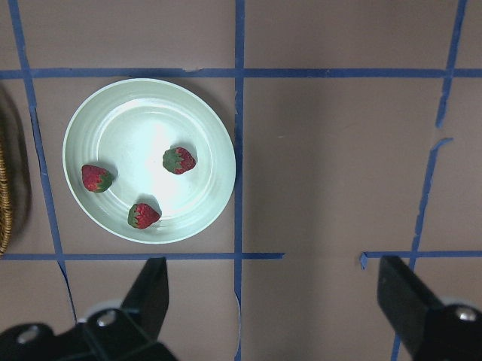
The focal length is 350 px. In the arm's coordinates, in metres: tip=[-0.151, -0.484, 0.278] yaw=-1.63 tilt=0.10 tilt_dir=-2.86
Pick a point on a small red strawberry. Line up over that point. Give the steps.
Small red strawberry: pixel (178, 161)
Spot straight below the gripper: (253, 143)
Gap right in the image ~ -0.087 m
Gap up in the image ~ -0.013 m
Image right, in the arm's axes = (cos(yaw), sin(yaw)) = (cos(-1.63), sin(-1.63)) = (-0.059, -0.998)
Image up, in the arm's axes = (-sin(yaw), cos(yaw)) = (0.998, -0.059)
Move = gap right * image right + gap up * image up = -0.087 * (-0.059, -0.998) + (-0.013) * (0.998, -0.059) = (-0.008, 0.088) m
New position = tip + move = (-0.151, -0.484) + (-0.008, 0.088) = (-0.159, -0.396) m
Length of the move = sqrt((-0.008)**2 + 0.088**2) = 0.088 m
Lined up before the move (within 0.02 m)? 0.088 >= 0.02, so no
